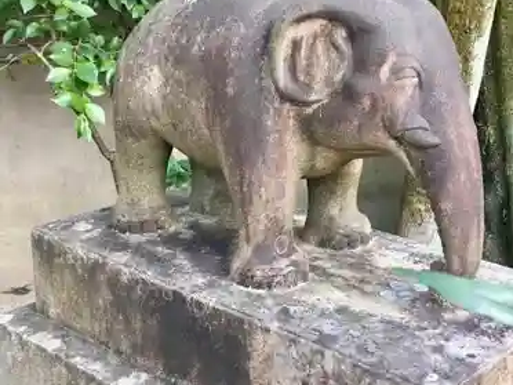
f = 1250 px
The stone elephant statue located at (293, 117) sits 2.76 m from the camera.
